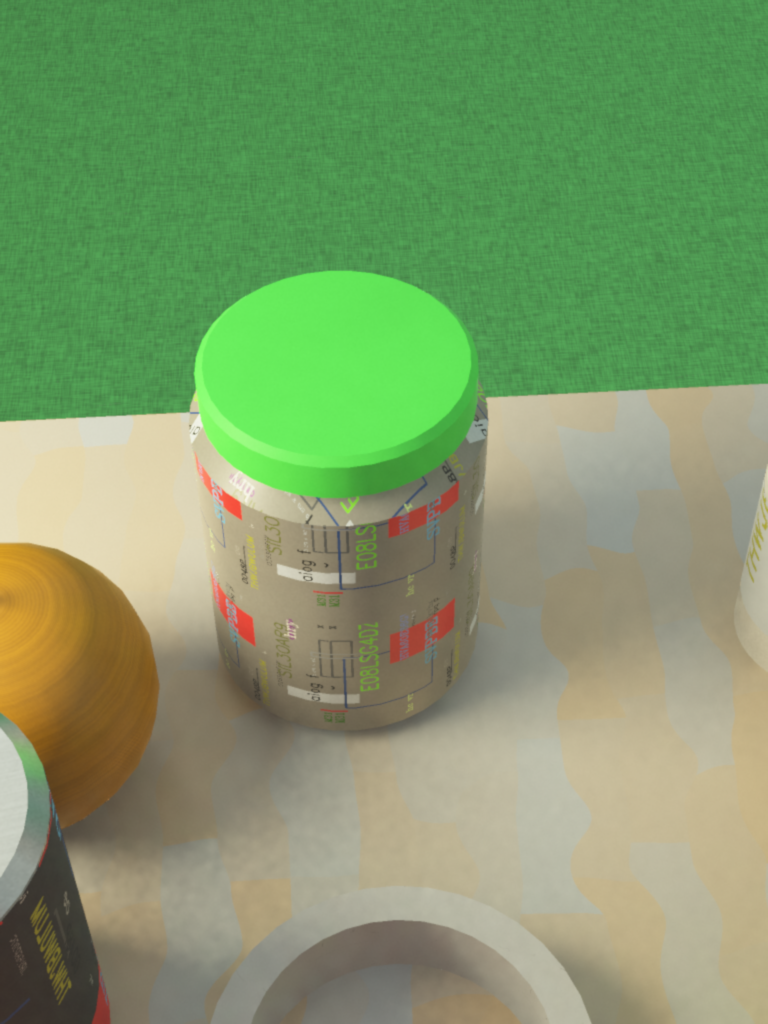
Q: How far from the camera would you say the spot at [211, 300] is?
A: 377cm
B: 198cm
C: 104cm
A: B: 198cm
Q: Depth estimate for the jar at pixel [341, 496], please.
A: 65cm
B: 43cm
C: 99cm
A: B: 43cm
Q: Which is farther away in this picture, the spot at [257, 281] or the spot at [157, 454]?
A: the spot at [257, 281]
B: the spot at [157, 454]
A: A: the spot at [257, 281]
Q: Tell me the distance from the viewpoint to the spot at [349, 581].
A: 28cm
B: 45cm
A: B: 45cm
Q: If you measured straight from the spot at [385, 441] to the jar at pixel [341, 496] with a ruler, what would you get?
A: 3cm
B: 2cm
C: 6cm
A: B: 2cm
